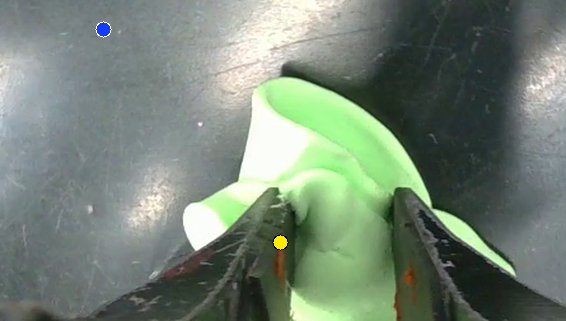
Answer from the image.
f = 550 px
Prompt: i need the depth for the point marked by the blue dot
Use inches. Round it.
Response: 6

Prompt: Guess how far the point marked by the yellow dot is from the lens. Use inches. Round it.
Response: 4

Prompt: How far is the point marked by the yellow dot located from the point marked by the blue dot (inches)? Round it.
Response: 3

